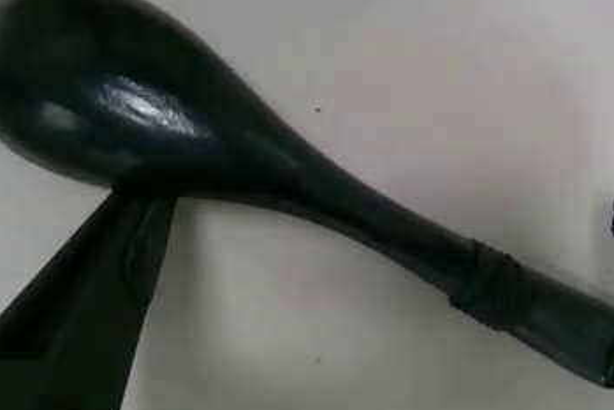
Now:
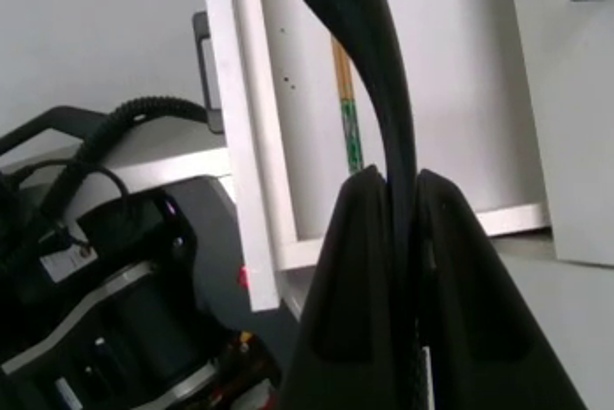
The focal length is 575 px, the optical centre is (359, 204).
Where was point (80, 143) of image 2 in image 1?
out of view
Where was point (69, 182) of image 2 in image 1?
out of view
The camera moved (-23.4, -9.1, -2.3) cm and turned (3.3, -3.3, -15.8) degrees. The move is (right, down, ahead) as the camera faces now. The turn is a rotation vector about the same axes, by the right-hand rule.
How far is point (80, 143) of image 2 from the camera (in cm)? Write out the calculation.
In image 1: out of view, so can't triangulate
Estimated depth ≈ 66.3 cm
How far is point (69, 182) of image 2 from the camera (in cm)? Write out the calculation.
In image 1: out of view, so can't triangulate
Estimated depth ≈ 63.3 cm
